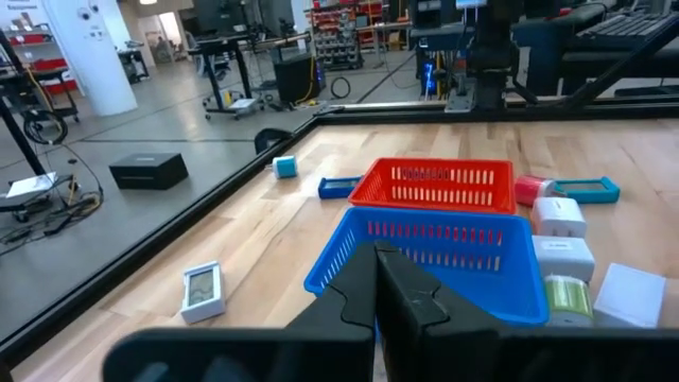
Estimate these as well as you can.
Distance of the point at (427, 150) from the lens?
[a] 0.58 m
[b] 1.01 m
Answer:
[a] 0.58 m
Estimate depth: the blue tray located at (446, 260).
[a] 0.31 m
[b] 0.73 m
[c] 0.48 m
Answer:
[a] 0.31 m
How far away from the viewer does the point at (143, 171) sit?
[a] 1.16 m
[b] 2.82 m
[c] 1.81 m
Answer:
[b] 2.82 m
